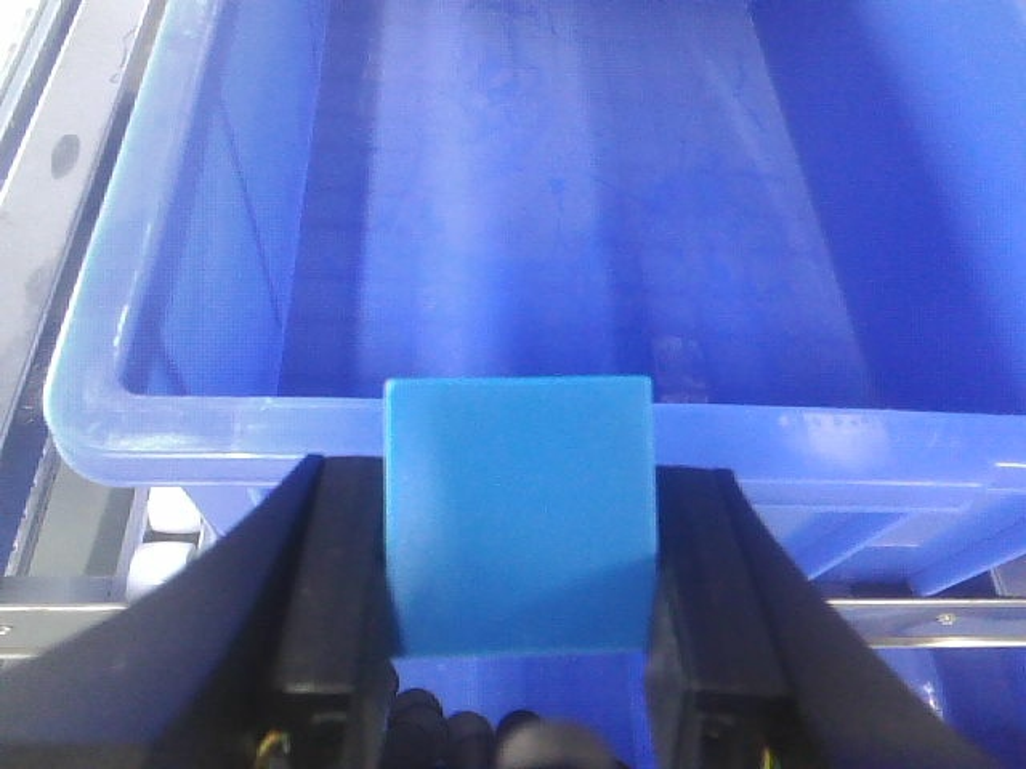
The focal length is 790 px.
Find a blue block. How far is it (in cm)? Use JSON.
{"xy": [521, 479], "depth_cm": 9.9}
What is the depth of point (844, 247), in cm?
45.2
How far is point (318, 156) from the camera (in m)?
0.468
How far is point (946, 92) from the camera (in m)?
0.372
